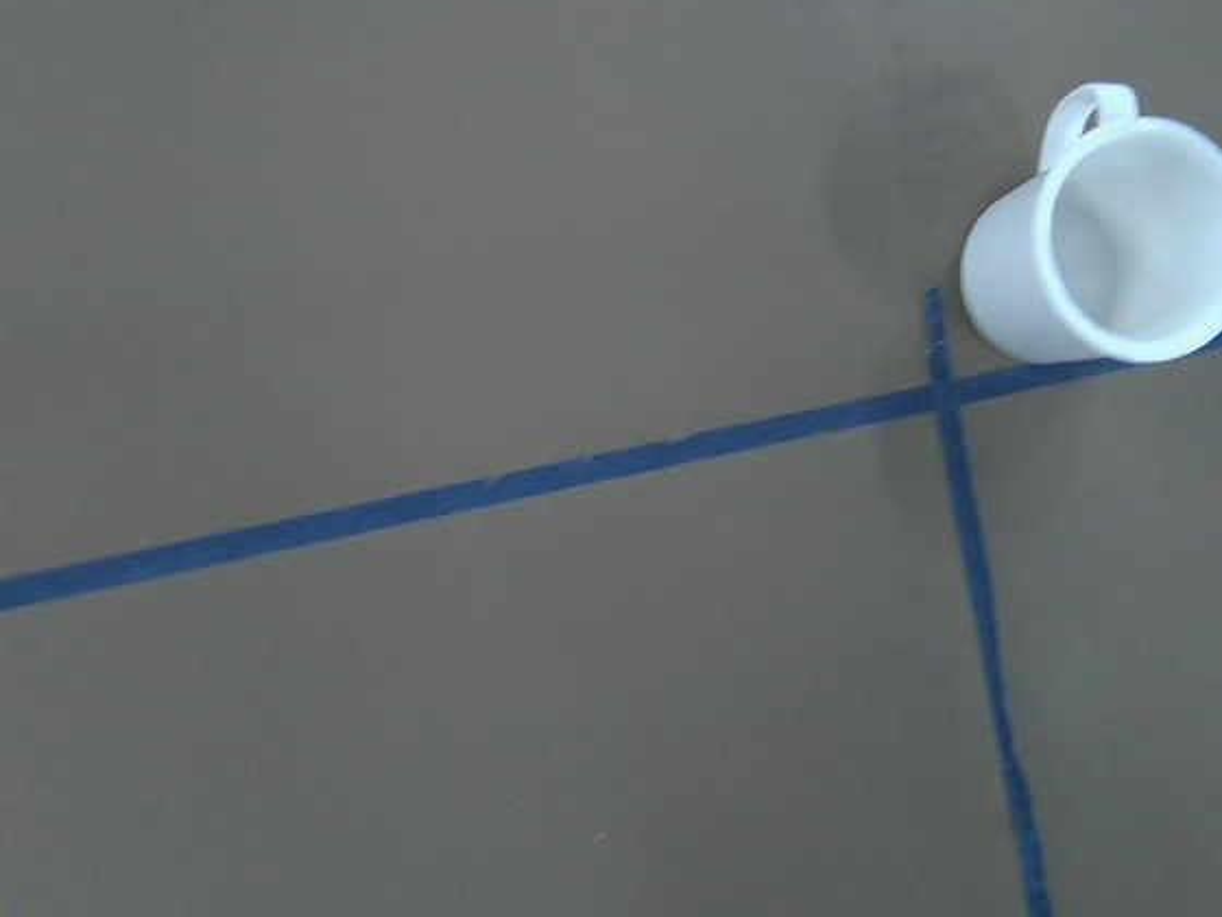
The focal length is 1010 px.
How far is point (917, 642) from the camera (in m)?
0.37
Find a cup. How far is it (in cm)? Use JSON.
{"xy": [1118, 256], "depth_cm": 37.0}
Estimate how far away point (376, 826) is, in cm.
33.4
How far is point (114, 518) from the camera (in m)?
0.33
